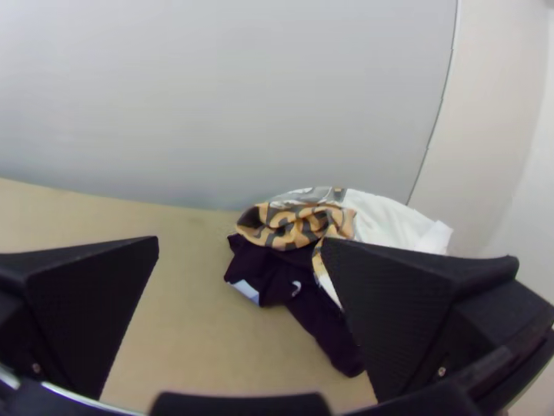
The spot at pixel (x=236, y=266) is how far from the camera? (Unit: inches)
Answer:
About 13.0in.
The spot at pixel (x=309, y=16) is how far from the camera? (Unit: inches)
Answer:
About 15.8in.
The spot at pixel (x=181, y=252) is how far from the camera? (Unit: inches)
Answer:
About 15.5in.
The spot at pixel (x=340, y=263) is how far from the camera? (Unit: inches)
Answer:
About 3.8in.
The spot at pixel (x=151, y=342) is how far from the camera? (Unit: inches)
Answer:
About 10.0in.
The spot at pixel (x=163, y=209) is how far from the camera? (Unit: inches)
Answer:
About 18.7in.
